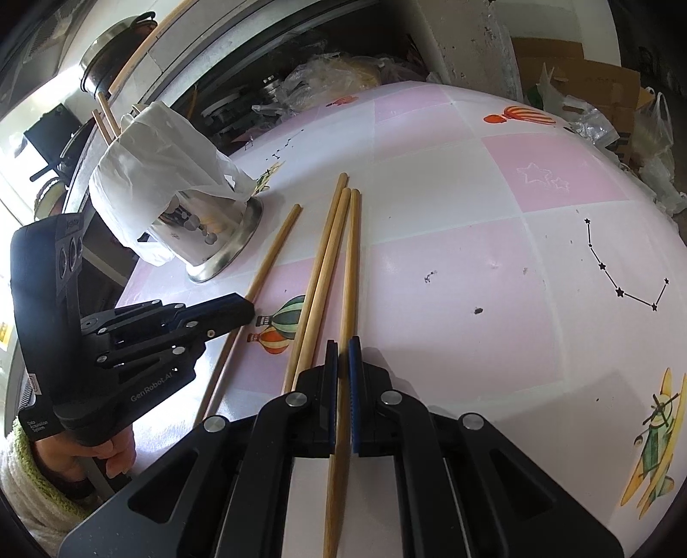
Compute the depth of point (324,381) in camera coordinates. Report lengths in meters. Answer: roughly 0.091 meters
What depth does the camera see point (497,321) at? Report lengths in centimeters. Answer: roughly 10.6 centimeters
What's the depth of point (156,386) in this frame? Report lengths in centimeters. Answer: roughly 9.0 centimeters
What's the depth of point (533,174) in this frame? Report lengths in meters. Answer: roughly 0.135 meters
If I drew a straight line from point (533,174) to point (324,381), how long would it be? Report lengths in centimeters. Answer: roughly 18.5 centimeters
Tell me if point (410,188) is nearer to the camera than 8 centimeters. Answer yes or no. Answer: no
